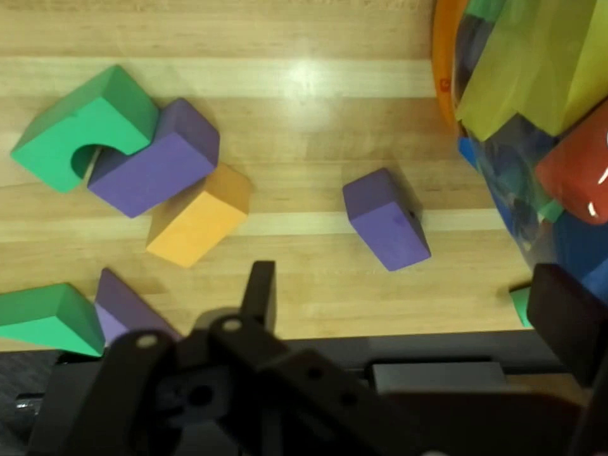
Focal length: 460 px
Estimate the extra distance from the camera to pixel (64, 253) compared with pixel (138, 64). roughly 118 mm
Estimate the extra distance from the camera to pixel (72, 251) compared with pixel (479, 432). roughly 319 mm
Estimate the extra distance from the camera to pixel (139, 201) compared with pixel (449, 429). roughly 231 mm
